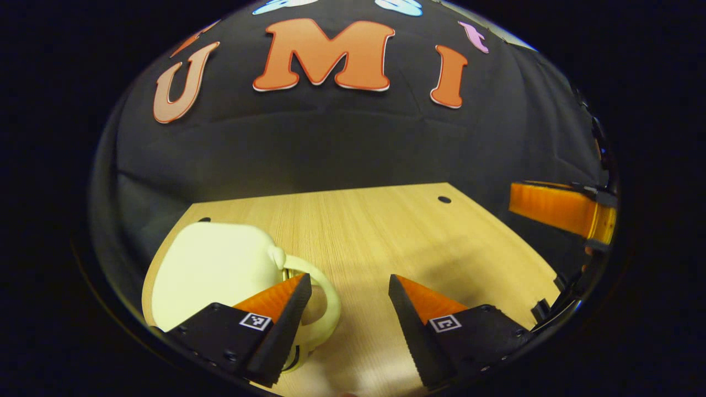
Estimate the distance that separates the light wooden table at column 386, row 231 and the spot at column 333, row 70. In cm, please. approx. 50.6 centimeters
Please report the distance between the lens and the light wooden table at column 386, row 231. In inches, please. approx. 17.2 inches
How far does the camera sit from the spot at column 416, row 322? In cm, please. approx. 7.0 centimeters
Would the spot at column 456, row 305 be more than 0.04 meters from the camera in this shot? yes
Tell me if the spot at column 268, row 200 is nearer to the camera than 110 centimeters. yes
